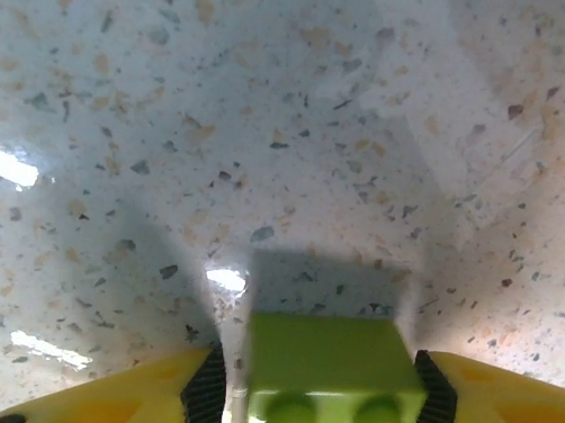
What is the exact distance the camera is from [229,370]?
95 millimetres

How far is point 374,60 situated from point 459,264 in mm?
46

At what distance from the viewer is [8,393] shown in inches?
3.64

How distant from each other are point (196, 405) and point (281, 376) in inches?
0.58

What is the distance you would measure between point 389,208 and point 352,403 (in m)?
0.035

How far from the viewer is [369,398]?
75 millimetres

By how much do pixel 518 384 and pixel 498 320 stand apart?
0.028m

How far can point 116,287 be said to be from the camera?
0.083 metres

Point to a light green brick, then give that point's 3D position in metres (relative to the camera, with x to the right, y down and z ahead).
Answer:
(334, 375), at (0.009, 0.029, 0.077)

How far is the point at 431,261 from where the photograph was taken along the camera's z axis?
0.086m

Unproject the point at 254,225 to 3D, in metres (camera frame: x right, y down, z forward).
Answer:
(-0.005, 0.003, 0.079)

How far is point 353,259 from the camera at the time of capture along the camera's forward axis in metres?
0.084

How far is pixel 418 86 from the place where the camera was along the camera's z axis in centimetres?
7.0

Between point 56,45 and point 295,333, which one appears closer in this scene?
point 56,45

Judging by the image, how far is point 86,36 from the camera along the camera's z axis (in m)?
0.063

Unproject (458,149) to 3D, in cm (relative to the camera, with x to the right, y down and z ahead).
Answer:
(3.1, -1.1, 7.5)
